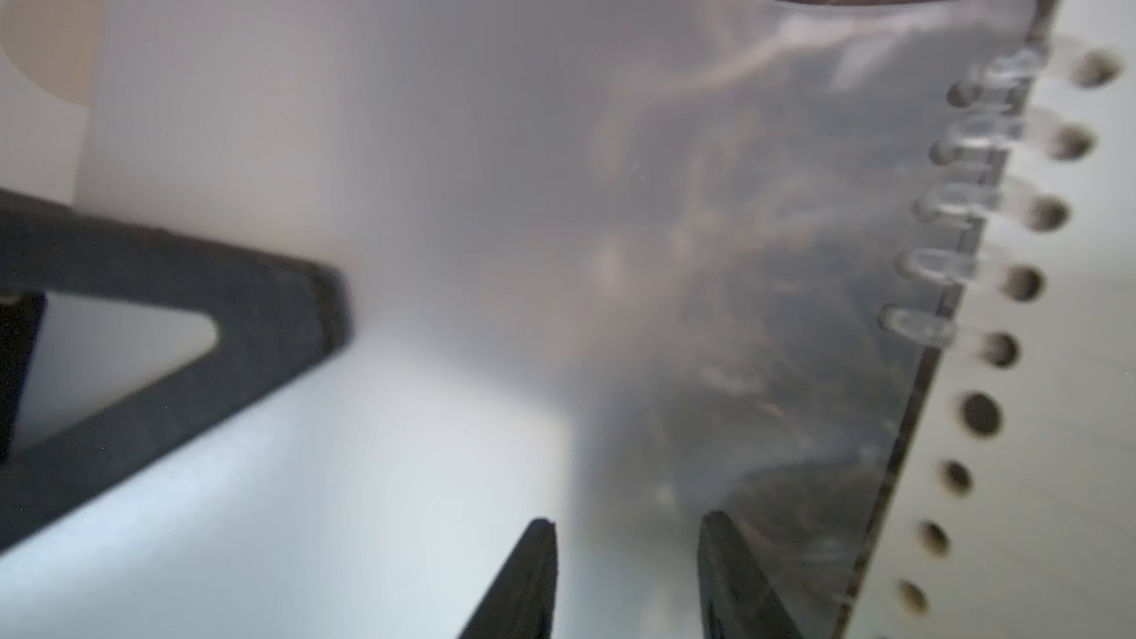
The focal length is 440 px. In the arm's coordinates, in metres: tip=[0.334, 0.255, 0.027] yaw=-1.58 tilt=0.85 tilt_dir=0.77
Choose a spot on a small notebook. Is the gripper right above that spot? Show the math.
Small notebook: at (1064, 558)
Spot straight below the gripper: (672, 513)
Gap right in the image ≈ 0.070 m
Gap up in the image ≈ 0.010 m (as if seen from straight overhead; perspective puts the point's pixel below the landing spot)
Image right, in the arm's axes = (cos(yaw), sin(yaw)) = (cos(-1.58), sin(-1.58)) = (-0.009, -1.000)
Image up, in the arm's axes = (-sin(yaw), cos(yaw)) = (1.000, -0.009)
Move = gap right * image right + gap up * image up = 0.070 * (-0.009, -1.000) + 0.010 * (1.000, -0.009) = (0.009, -0.070) m
New position = tip + move = (0.334, 0.255) + (0.009, -0.070) = (0.343, 0.185) m
Length of the move = sqrt(0.009^2 + (-0.070)^2) = 0.071 m
Lined up (within 0.02 m)? 0.071 >= 0.02, so no
